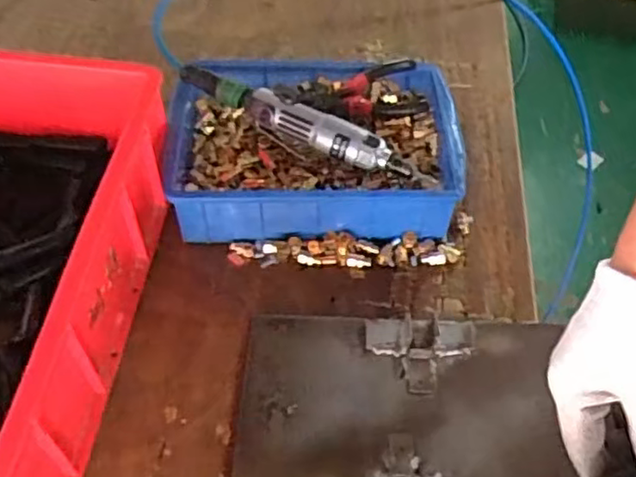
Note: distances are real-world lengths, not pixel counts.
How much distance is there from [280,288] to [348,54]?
15.29 inches

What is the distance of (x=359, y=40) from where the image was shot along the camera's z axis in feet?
2.97

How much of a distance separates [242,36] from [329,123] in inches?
11.99

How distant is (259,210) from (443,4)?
49.3cm

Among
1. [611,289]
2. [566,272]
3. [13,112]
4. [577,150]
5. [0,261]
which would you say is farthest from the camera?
[577,150]

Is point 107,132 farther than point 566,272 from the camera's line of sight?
No

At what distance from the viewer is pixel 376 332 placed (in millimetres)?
622

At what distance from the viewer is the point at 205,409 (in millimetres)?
592

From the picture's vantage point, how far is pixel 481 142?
2.617 feet

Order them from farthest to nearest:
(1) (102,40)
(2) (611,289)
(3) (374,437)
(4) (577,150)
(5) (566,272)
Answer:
(4) (577,150), (5) (566,272), (1) (102,40), (3) (374,437), (2) (611,289)

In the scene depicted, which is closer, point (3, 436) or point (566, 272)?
point (3, 436)

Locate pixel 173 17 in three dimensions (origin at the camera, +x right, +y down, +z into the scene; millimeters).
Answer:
(-198, -304, 923)

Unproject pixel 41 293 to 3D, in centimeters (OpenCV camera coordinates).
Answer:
(-23.8, 4.7, 60.0)

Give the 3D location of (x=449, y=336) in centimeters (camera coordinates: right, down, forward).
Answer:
(12.1, 9.0, 61.6)

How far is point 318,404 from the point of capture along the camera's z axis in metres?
0.58

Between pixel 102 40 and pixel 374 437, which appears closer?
pixel 374 437

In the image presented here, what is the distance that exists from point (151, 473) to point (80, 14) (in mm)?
674

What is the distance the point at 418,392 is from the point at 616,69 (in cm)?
163.2

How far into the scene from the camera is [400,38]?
2.976ft

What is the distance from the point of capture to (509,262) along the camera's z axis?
0.70m

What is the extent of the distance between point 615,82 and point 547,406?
1.57 meters

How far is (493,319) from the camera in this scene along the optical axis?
0.65 metres

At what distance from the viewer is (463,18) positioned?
3.059 ft
